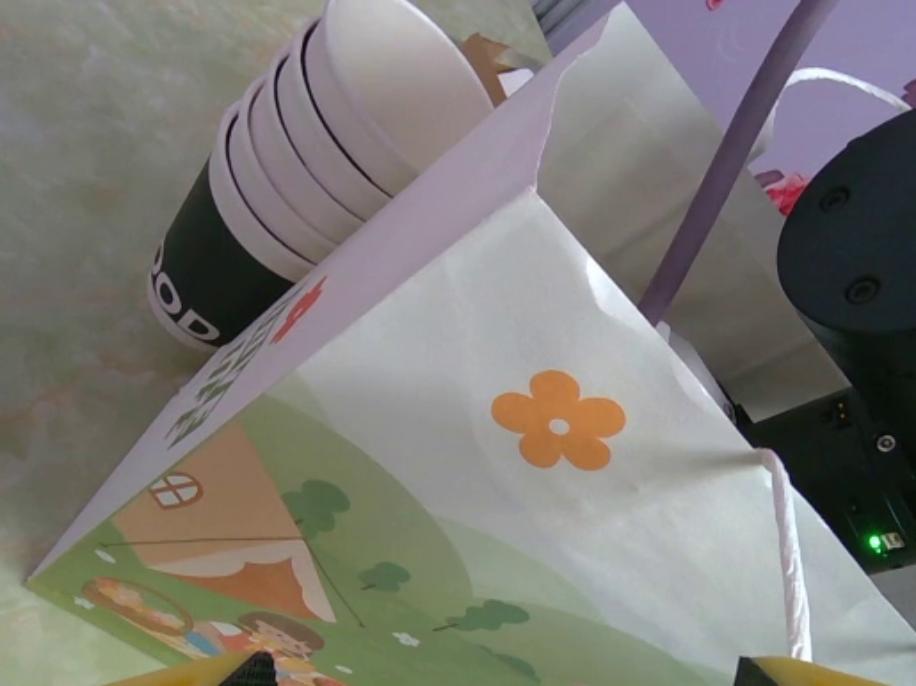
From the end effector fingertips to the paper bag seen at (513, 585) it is 3.2 inches.
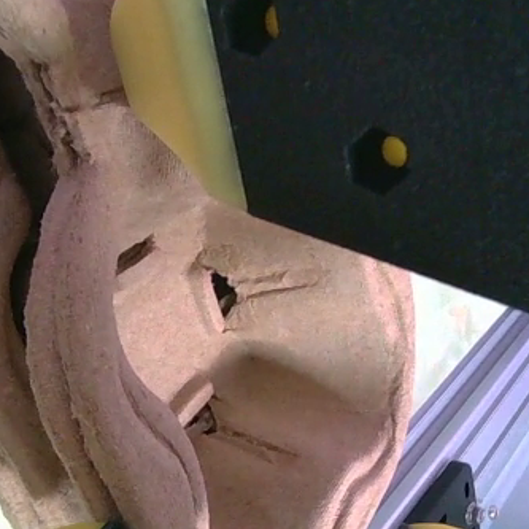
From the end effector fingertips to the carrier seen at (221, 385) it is 2.9 inches.
